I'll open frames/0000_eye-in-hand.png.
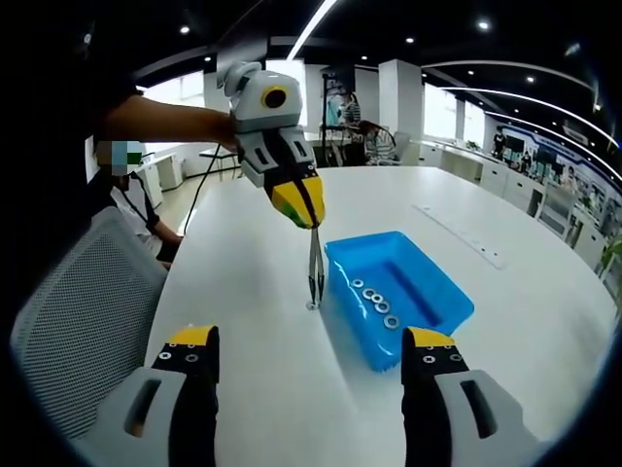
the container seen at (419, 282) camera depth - 244mm.
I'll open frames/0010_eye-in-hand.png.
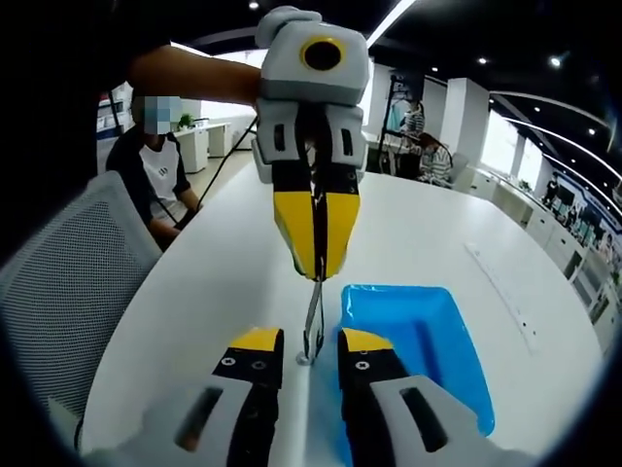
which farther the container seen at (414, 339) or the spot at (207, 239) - The spot at (207, 239).
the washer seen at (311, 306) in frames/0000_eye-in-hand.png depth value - 241mm.
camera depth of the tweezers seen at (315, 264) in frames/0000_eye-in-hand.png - 211mm.
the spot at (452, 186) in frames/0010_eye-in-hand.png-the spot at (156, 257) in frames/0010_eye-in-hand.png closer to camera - The spot at (156, 257) in frames/0010_eye-in-hand.png.
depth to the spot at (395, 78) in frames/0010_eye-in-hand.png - 1373mm.
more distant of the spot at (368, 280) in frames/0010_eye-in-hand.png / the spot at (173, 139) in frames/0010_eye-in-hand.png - The spot at (173, 139) in frames/0010_eye-in-hand.png.
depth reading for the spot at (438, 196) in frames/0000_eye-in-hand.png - 583mm.
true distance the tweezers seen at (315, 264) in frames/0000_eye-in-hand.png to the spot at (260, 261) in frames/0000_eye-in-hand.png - 138mm.
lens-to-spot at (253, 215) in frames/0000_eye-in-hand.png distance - 469mm.
